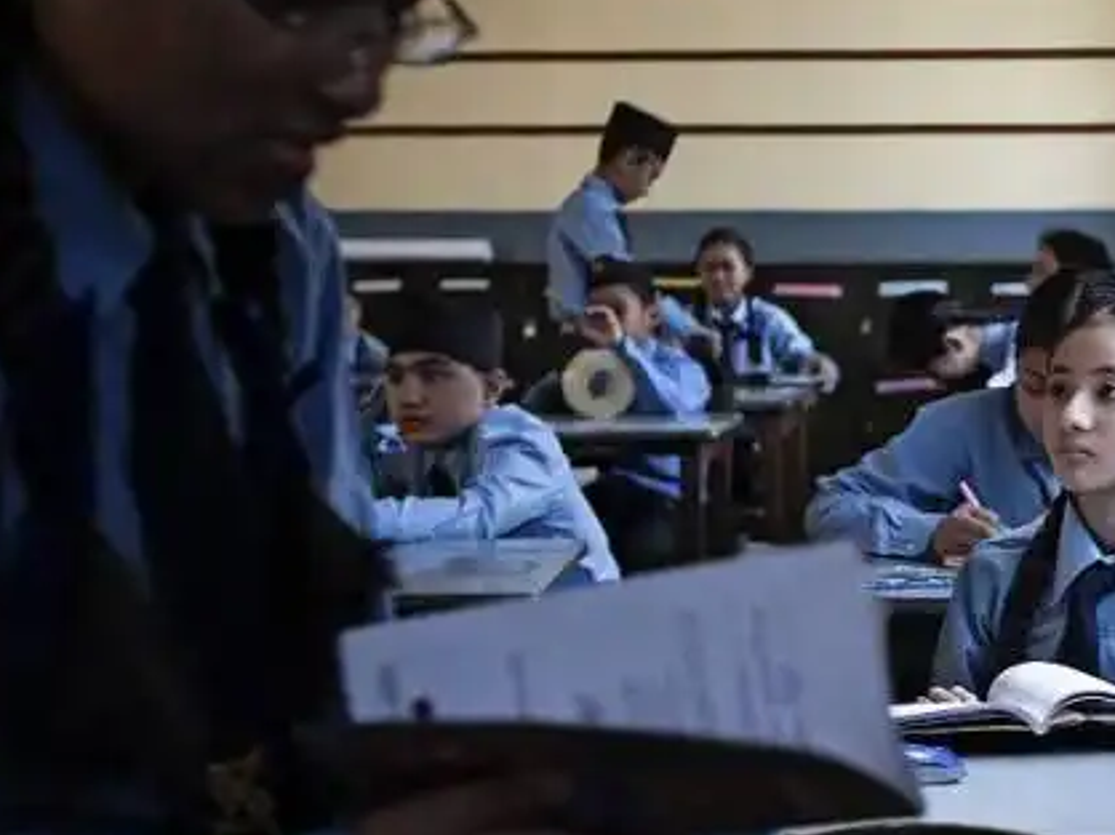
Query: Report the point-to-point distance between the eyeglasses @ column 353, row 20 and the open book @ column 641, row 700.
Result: About 0.40 m.
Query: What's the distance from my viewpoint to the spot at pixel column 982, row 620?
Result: About 3.63 m.
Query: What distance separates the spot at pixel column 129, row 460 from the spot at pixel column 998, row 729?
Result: About 1.46 m.
